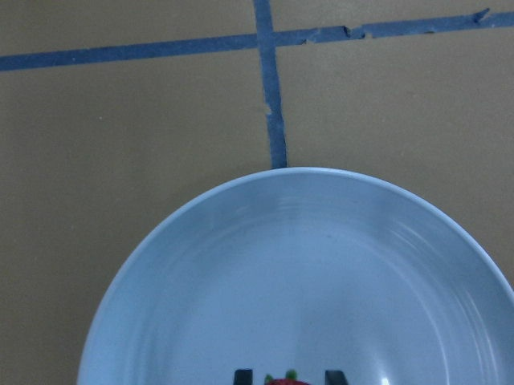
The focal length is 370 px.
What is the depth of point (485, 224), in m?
0.199
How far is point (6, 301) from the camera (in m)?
0.193
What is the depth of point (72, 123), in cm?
21.1
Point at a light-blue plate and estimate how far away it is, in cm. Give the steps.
Location: (311, 270)
Endpoints: (295, 168), (295, 368)
Size in pixels = 368 - 168 = 200 px
Real size ≈ 9.9 cm
Depth = focal length × real size / size in pixels = 370 × 9.9 / 200 = 18.3 cm
